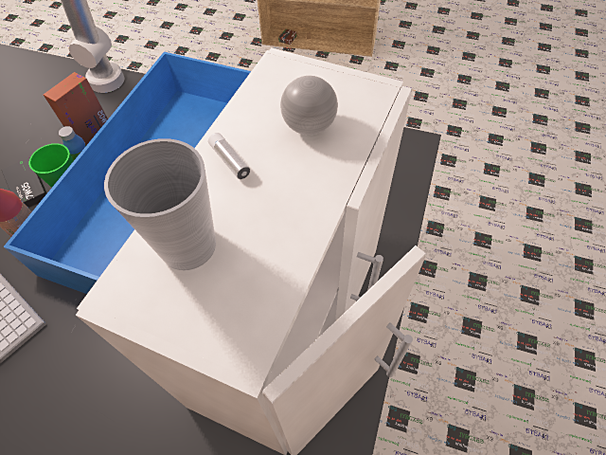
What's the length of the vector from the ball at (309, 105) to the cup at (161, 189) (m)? 0.182 metres
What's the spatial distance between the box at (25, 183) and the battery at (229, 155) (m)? 0.778 metres
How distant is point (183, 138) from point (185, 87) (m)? 0.169 metres
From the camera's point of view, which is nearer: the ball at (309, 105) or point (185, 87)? the ball at (309, 105)
